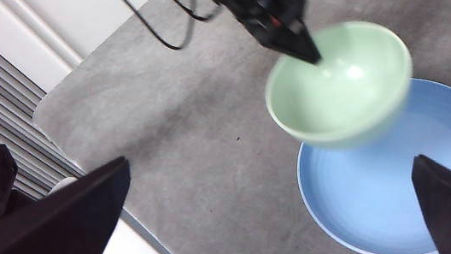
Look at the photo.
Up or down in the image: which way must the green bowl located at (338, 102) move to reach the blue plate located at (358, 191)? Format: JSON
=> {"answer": "down"}
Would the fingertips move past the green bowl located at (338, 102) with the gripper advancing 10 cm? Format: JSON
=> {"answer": false}
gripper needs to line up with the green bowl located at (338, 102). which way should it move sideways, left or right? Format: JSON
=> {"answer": "right"}
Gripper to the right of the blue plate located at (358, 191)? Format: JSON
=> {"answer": false}
